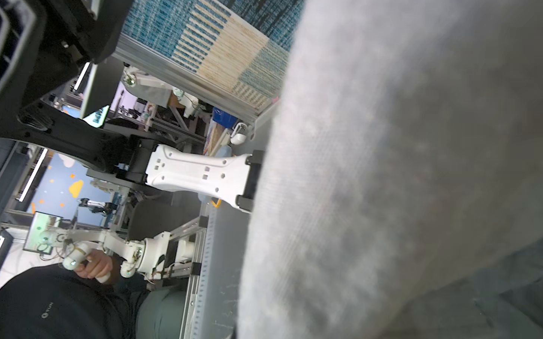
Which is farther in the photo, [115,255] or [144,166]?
[115,255]

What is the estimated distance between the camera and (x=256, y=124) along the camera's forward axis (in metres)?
0.661

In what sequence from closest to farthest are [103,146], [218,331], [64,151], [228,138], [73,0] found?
[73,0]
[64,151]
[103,146]
[218,331]
[228,138]

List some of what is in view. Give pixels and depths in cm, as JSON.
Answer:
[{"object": "person", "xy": [37, 317], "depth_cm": 82.9}]

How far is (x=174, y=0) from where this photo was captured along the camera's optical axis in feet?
1.458

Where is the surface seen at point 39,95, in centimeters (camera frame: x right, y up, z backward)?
(-14.0, 4.2, -14.9)

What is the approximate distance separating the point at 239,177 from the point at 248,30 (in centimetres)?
32.4

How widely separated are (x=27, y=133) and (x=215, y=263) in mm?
455

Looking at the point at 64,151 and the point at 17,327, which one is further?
the point at 17,327

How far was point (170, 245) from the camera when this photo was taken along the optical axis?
2.958 ft

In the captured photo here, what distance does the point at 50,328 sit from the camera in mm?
824

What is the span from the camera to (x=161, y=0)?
0.443m

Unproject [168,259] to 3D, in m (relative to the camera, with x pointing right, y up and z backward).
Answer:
(-0.353, -0.291, -0.868)

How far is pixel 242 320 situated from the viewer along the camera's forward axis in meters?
0.070

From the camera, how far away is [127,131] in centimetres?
39.5

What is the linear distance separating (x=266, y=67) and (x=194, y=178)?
33.5cm

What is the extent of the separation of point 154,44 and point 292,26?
0.947 feet

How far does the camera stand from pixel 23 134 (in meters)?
0.268
